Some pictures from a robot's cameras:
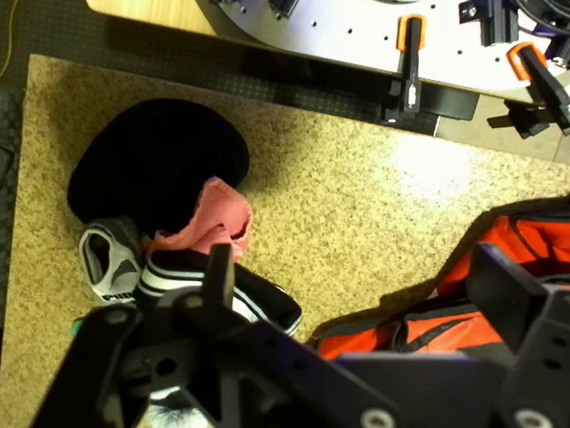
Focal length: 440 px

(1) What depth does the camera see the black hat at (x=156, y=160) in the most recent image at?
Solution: Around 0.443 meters
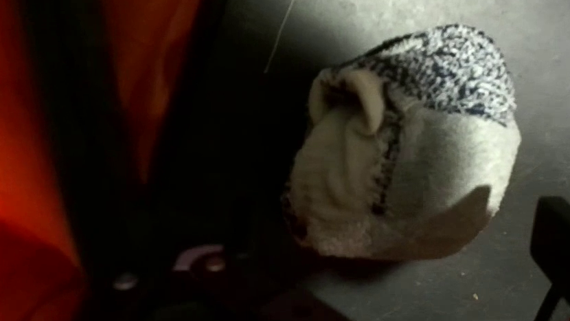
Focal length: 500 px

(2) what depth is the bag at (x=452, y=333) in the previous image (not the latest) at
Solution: Around 0.484 meters
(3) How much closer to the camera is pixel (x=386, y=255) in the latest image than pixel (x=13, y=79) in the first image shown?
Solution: 1.168 meters
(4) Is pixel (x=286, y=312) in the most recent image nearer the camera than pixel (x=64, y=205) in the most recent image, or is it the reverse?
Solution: Pixel (x=286, y=312) in the most recent image
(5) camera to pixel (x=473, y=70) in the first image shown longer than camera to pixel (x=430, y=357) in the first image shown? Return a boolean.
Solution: True
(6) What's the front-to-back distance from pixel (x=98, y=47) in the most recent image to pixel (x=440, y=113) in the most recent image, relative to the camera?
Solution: Around 0.032 meters
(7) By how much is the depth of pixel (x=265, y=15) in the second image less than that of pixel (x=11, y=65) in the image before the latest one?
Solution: 1.143 meters
